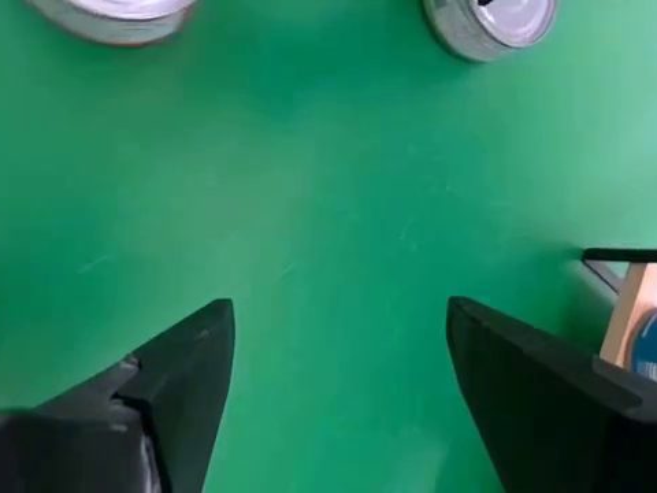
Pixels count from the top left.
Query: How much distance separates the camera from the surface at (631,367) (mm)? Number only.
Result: 310
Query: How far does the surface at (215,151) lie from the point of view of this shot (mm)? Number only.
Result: 212
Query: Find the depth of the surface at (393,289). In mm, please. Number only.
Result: 270
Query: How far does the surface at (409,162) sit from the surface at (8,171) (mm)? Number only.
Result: 207
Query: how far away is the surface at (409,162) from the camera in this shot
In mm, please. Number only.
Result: 274
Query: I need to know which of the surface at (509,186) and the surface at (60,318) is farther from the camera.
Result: surface at (509,186)
